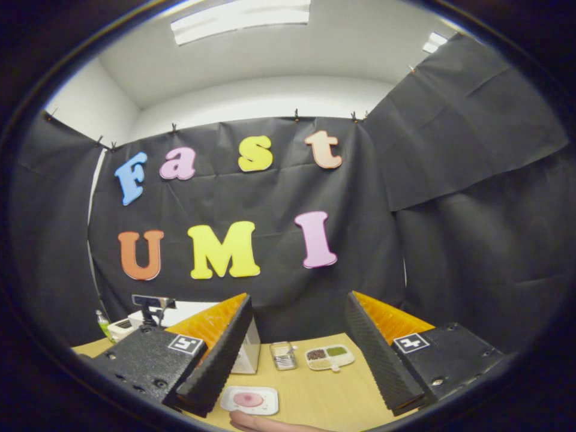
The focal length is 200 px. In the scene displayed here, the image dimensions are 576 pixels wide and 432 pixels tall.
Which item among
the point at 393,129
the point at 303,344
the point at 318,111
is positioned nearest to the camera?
the point at 303,344

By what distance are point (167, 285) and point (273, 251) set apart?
611 mm

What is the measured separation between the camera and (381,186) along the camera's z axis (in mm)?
1014

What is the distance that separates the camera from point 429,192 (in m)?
0.707

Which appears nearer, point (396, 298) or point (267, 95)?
point (396, 298)

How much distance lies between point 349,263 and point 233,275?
581 mm

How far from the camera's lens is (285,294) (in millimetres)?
833

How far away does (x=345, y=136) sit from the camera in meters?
1.080

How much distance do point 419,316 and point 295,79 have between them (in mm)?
2178

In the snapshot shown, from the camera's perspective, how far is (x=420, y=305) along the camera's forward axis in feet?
2.417

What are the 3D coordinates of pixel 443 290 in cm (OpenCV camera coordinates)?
(72.6, 39.2, 61.5)

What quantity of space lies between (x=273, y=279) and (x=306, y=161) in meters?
0.730

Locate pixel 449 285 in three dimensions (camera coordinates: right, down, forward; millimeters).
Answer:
(730, 350, 583)

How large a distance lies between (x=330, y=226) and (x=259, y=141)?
682 mm

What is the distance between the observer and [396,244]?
93.6cm

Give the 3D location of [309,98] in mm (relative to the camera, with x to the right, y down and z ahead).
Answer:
(163, -1028, 1221)

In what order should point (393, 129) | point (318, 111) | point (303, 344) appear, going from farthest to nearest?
point (318, 111)
point (393, 129)
point (303, 344)

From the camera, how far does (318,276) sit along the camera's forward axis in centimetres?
87.6

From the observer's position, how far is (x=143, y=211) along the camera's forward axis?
84.1 centimetres

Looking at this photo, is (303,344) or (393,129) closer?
(303,344)

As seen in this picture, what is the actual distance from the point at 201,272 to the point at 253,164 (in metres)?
0.703

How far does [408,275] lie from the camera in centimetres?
86.0

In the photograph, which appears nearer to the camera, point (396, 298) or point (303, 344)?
point (303, 344)
